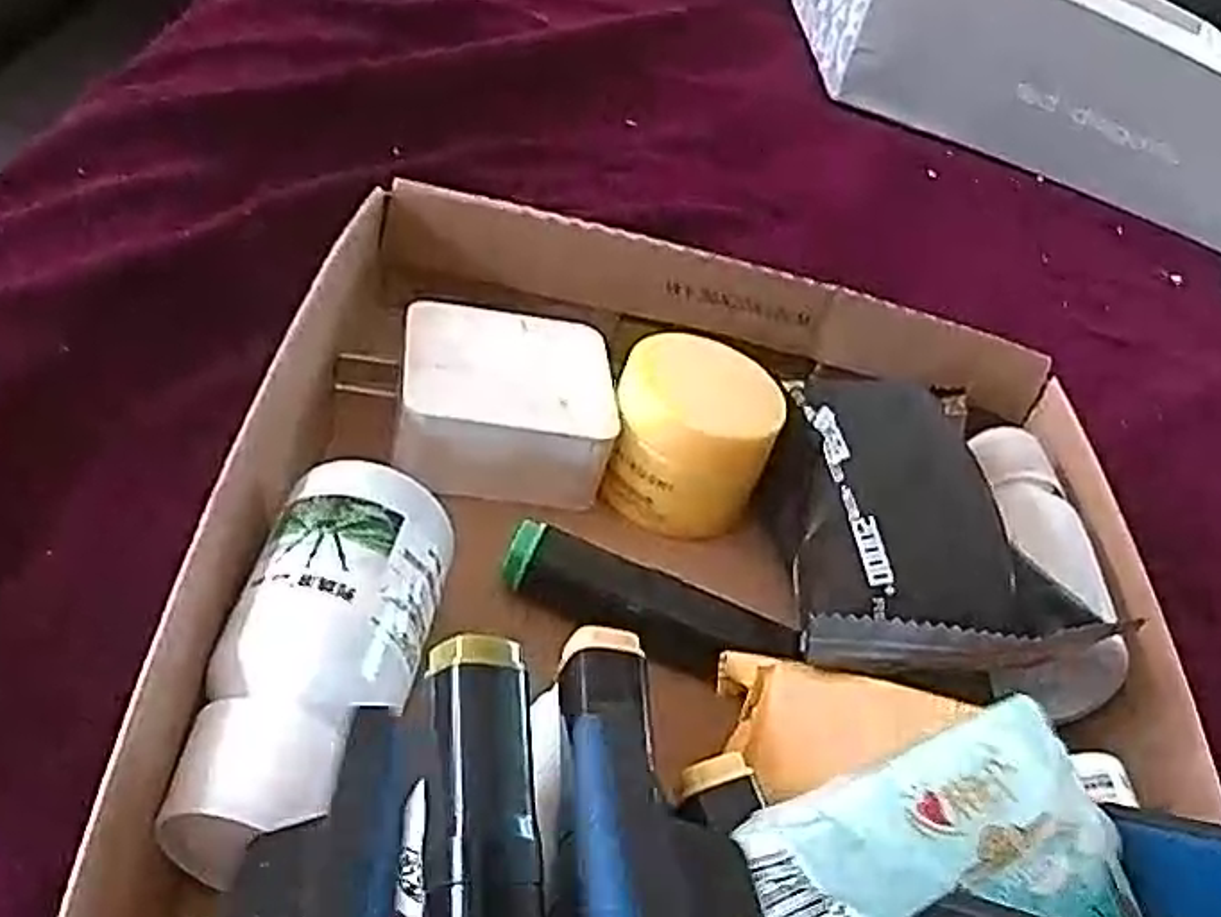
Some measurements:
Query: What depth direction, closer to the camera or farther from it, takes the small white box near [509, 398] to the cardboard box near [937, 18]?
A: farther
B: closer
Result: A
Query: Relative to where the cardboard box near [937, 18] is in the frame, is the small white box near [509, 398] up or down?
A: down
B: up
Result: A
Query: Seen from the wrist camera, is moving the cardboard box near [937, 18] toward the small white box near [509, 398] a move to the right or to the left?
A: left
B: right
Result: A
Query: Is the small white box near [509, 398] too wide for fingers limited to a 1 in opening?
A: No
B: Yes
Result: B
